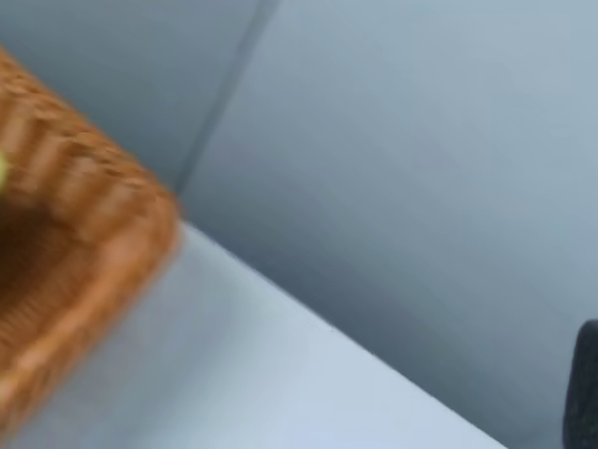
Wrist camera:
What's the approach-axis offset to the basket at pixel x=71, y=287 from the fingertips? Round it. 12 inches
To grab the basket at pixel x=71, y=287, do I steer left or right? left
